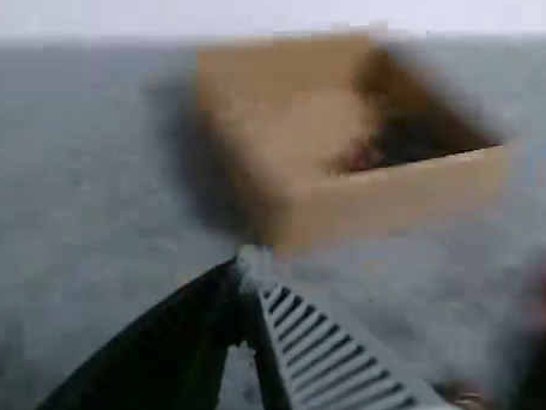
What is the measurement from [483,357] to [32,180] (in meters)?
0.260

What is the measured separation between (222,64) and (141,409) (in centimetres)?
30.1

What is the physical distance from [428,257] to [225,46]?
0.185 meters

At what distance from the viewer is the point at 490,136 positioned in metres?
0.324

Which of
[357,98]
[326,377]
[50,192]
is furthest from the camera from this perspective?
[357,98]

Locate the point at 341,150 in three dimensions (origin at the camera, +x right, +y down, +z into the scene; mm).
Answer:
(47, -37, 367)

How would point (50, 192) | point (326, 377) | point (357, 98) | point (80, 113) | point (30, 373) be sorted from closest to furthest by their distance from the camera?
point (326, 377), point (30, 373), point (50, 192), point (80, 113), point (357, 98)

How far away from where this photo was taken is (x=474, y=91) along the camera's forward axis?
45.0cm

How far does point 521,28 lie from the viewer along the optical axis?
536 mm

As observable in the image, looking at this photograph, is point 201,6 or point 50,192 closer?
point 50,192

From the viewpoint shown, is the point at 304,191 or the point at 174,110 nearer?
the point at 304,191

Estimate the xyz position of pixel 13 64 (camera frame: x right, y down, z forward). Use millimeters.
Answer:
(-194, -105, 402)

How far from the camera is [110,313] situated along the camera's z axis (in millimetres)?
256

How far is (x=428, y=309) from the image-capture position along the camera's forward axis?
277 mm

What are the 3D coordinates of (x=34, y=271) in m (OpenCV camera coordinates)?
(-0.118, 0.033, 0.268)

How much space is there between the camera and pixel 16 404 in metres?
0.220

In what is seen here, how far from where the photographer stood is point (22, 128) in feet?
1.141

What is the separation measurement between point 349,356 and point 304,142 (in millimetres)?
283

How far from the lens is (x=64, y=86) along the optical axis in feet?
1.272

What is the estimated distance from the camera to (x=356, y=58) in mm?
399

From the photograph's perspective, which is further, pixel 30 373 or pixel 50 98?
pixel 50 98

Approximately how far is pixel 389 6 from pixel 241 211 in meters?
0.283

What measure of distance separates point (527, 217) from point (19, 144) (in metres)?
0.319
